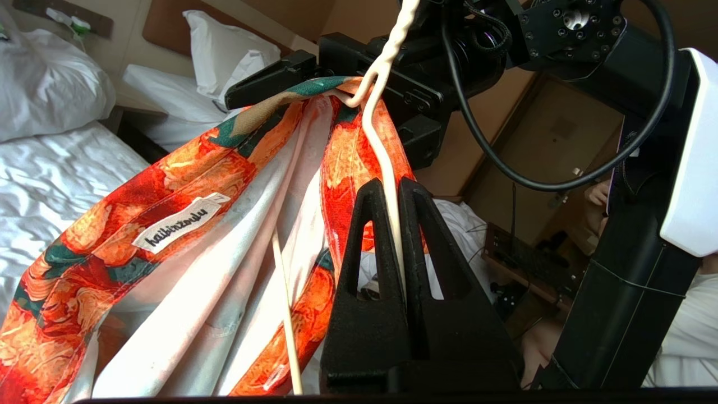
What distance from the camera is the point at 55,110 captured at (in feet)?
2.763

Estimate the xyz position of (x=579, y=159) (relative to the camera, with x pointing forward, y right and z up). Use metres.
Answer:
(4.148, 2.539, 0.541)

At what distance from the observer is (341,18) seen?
3001mm

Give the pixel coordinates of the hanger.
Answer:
(371, 134)

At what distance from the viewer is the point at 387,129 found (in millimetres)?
137

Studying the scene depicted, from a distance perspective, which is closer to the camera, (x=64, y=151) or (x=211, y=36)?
(x=64, y=151)

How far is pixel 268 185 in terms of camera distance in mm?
189

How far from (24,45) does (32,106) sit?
0.598ft

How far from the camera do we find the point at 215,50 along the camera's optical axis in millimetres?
2056

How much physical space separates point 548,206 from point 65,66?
459.2 cm

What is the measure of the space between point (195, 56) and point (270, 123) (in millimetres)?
2238

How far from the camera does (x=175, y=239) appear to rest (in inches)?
7.44

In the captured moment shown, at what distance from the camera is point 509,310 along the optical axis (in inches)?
50.66

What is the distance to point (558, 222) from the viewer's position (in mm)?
4135

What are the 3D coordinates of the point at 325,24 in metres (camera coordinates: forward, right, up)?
(3.041, -0.275, 1.527)

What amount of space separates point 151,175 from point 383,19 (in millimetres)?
3076

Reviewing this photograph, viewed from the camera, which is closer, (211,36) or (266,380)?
(266,380)

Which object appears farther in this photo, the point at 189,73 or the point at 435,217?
the point at 189,73
